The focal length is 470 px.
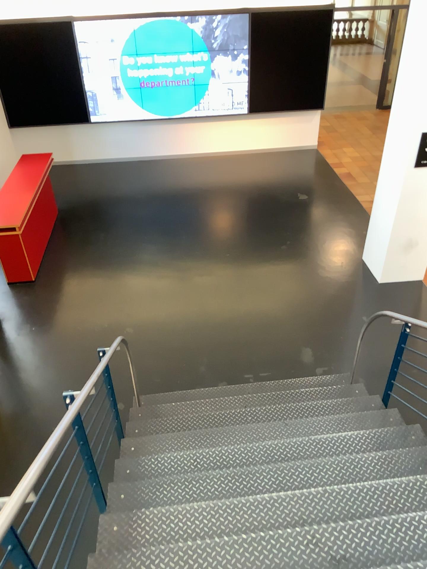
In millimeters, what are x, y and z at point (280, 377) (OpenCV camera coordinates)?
(710, 1044, 4949)

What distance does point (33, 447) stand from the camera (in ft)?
14.7

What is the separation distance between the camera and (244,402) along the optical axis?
4246mm

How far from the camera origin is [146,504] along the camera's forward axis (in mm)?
2668

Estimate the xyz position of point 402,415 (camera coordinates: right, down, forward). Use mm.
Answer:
(1444, 1044, 3584)

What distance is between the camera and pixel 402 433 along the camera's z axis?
3.28m

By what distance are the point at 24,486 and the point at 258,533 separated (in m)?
1.31

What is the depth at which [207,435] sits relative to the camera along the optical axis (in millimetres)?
3570

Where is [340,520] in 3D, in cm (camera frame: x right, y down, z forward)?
(66, 124, 243)

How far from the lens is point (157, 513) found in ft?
8.41

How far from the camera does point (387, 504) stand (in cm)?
252

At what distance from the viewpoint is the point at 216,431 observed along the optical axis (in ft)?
11.9

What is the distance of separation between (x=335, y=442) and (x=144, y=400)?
2.03m

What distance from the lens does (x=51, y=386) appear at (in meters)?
4.88

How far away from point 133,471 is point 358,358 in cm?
228
